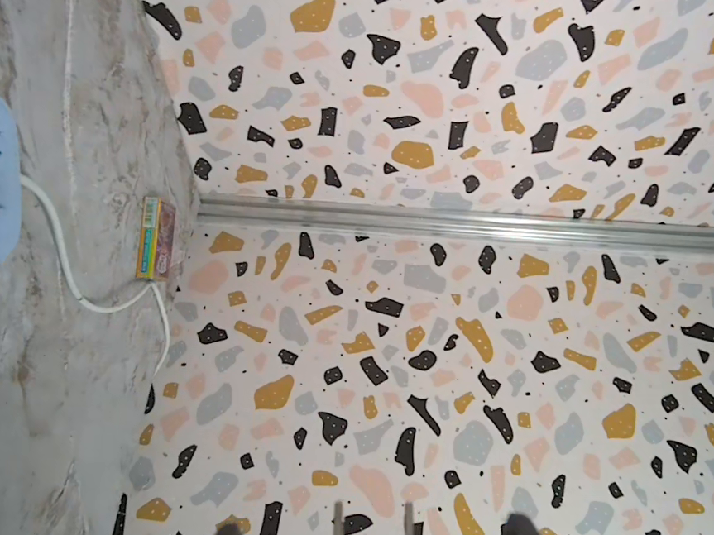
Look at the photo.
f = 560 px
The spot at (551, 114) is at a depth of 0.752 m.
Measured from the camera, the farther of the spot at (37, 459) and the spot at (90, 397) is the spot at (90, 397).
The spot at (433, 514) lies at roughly 0.739 m from the camera.
